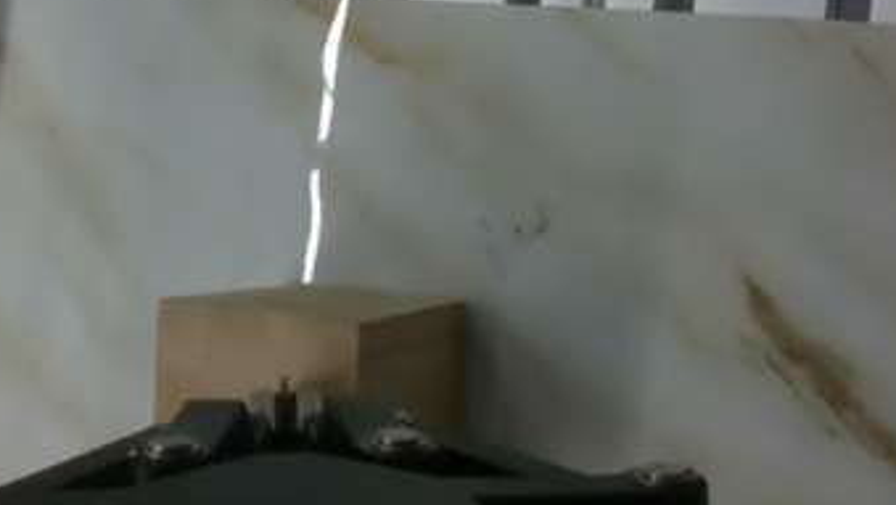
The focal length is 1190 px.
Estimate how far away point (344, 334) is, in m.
0.27
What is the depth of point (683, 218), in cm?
29.4
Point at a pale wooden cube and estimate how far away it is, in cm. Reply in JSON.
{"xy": [358, 342], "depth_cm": 27.2}
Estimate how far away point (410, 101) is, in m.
0.34
